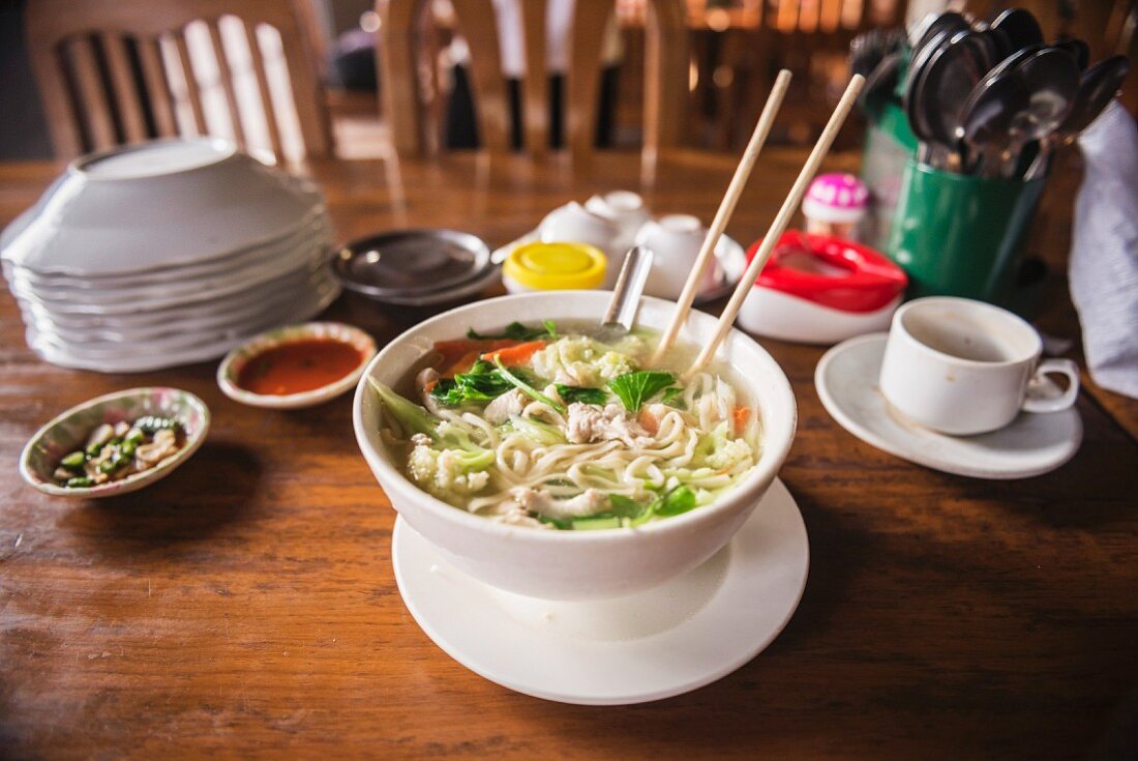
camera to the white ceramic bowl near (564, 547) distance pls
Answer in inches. 12.4 inches
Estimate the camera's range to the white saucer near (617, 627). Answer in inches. 14.5 inches
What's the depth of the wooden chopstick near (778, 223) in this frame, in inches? 15.6 inches
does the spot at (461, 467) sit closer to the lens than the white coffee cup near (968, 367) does Yep
